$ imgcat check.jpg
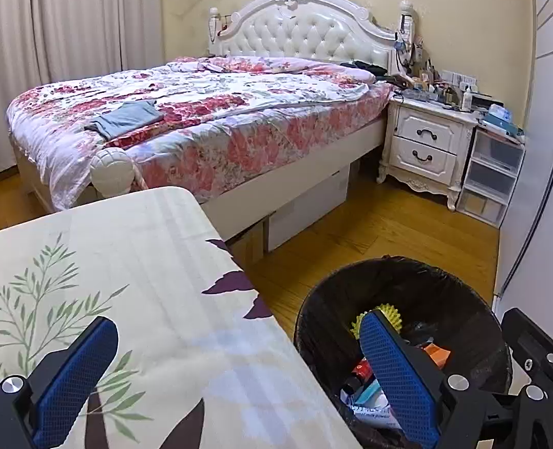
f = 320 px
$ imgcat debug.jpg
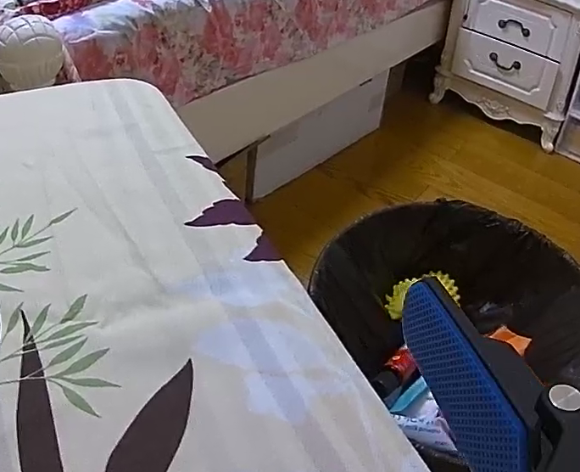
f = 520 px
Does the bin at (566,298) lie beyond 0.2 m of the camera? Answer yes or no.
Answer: yes
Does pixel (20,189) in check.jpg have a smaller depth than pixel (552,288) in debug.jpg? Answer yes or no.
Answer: no
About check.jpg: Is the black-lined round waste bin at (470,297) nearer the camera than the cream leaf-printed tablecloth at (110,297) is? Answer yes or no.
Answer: no
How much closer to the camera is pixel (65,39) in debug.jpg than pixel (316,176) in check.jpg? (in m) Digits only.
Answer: 0.66
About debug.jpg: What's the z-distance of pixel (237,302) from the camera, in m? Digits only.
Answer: 0.28
